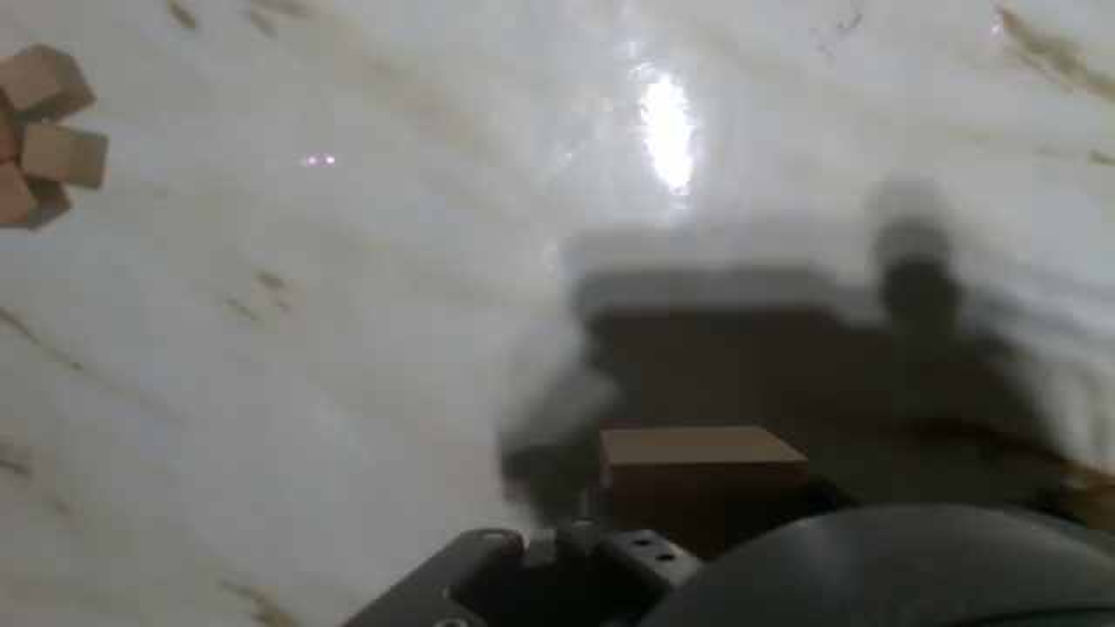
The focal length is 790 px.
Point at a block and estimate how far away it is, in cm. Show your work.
Position in the image: (63, 150)
Endpoints: (59, 182), (68, 129)
Apparent size = sqrt((68 - 59)**2 + (182 - 129)**2) = 54 px
Actual size ~ 2.0 cm
Distance from the camera = focal length * actual size / apparent size = 790 * 2.0 / 54 = 29.3 cm
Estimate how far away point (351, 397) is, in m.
0.324
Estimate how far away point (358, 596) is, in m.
0.335
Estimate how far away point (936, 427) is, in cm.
30.9
